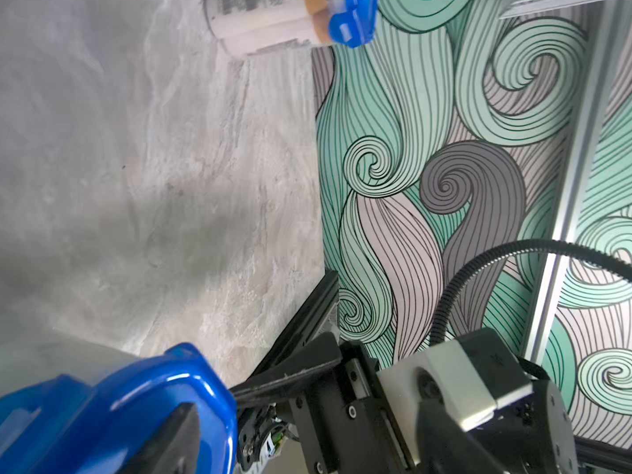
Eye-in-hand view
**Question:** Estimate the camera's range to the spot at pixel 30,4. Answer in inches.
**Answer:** It's 6.4 inches away.

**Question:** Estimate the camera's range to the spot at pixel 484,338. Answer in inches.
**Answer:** It's 5.8 inches away.

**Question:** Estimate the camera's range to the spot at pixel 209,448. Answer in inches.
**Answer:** It's 4.3 inches away.

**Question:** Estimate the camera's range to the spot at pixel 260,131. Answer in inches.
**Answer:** It's 14.9 inches away.

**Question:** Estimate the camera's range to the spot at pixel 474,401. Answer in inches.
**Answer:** It's 5.1 inches away.

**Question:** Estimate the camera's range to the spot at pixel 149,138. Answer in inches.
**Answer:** It's 9.3 inches away.

